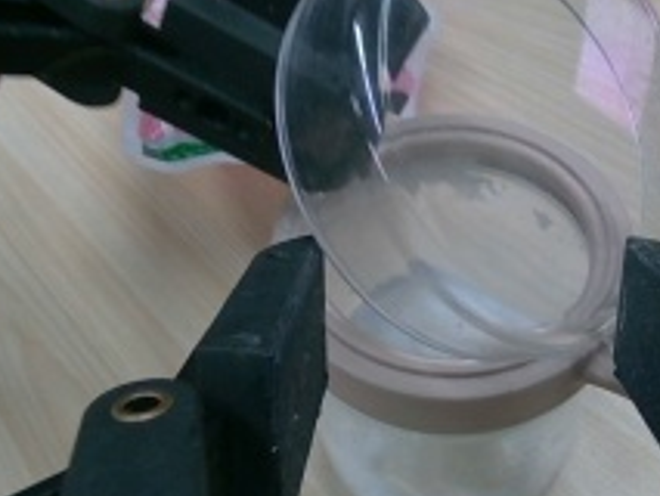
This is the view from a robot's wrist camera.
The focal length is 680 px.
distance camera the surface at (280, 296)
A: 1.9 in B: 8.7 in C: 3.1 in D: 5.2 in
=> C
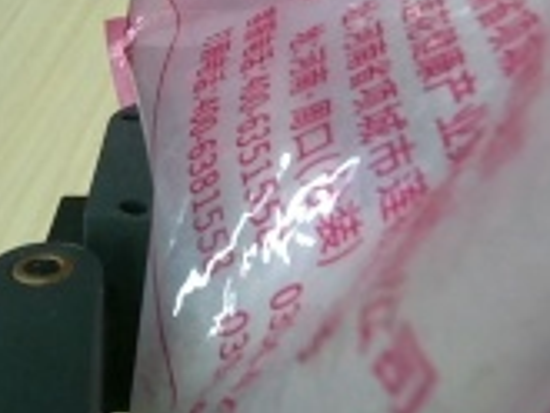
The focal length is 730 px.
distance camera the surface at (205, 294)
A: 1.7 in B: 3.3 in
=> B
